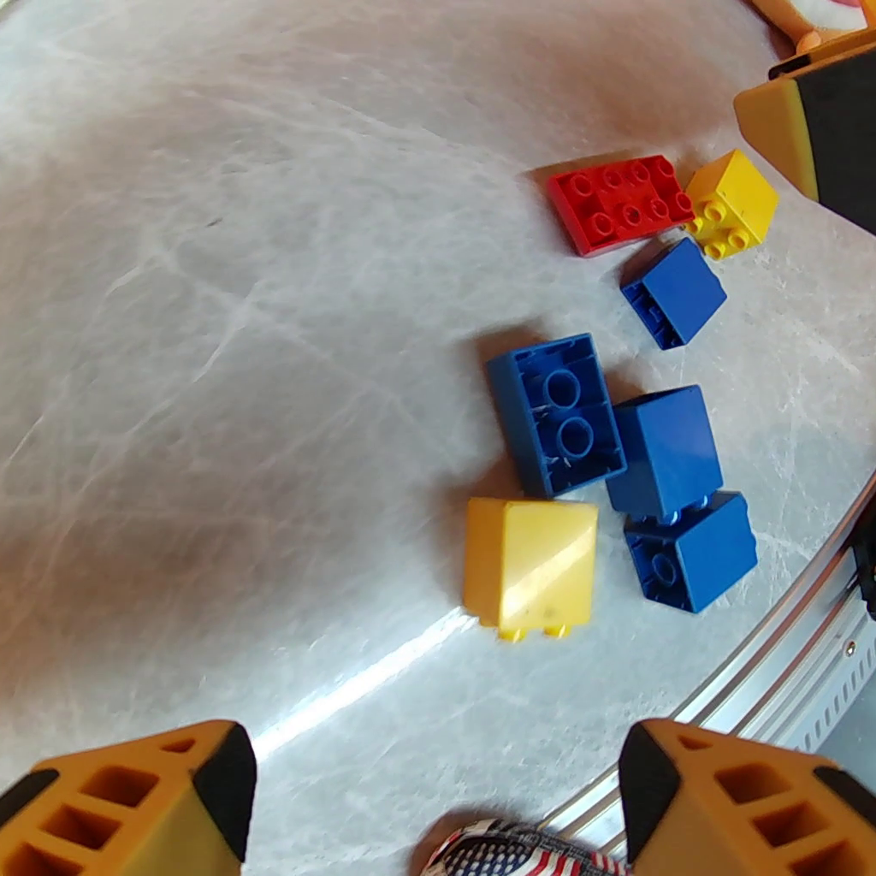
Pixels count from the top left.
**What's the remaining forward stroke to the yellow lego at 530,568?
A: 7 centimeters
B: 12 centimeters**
A: 7 centimeters

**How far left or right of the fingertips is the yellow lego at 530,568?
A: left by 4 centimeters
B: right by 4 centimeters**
B: right by 4 centimeters

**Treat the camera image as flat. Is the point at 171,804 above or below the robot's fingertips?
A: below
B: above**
A: below

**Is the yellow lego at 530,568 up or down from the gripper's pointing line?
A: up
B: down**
B: down

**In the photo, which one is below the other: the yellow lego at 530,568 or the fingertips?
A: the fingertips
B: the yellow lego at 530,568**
A: the fingertips

